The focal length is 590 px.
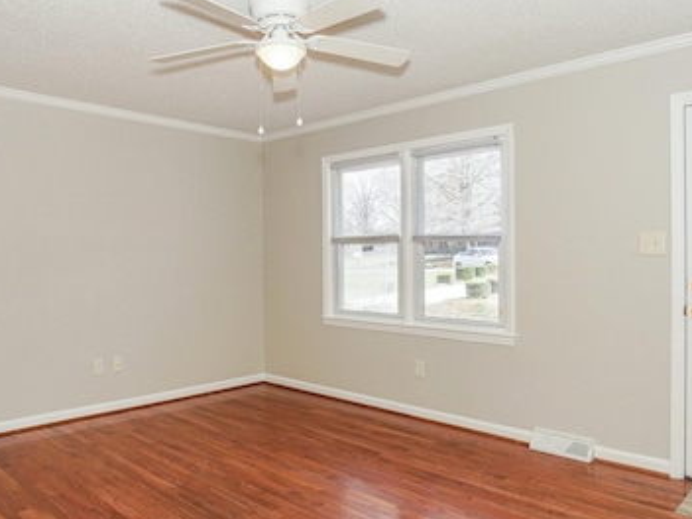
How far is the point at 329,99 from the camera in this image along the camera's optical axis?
450 centimetres

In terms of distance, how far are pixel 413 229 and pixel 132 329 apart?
2.46 meters

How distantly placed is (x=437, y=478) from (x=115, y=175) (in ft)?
11.2

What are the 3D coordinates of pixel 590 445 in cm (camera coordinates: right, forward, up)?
(149, 356, -114)

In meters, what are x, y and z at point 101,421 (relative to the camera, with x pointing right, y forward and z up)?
(-1.88, 4.52, -1.25)

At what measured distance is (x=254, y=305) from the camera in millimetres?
5782

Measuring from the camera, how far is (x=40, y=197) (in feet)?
14.4

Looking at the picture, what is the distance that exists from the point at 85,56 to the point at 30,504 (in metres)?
2.50

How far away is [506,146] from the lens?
4.02 metres

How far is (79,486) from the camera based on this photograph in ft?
10.7

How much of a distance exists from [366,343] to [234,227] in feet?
5.70

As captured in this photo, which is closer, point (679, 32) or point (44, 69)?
point (679, 32)

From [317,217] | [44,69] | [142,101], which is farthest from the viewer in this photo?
[317,217]

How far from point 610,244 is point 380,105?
6.85ft

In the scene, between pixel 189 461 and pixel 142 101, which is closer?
pixel 189 461

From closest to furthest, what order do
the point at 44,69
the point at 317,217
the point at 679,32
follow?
the point at 679,32 < the point at 44,69 < the point at 317,217

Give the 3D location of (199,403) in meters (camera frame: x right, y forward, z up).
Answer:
(-1.25, 5.04, -1.24)

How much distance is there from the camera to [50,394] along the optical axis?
443 cm

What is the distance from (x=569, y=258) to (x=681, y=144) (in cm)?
89

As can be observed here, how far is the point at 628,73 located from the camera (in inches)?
136

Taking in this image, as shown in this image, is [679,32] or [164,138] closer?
[679,32]

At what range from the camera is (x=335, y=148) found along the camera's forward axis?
17.0 feet

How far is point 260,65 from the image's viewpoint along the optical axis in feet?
12.1
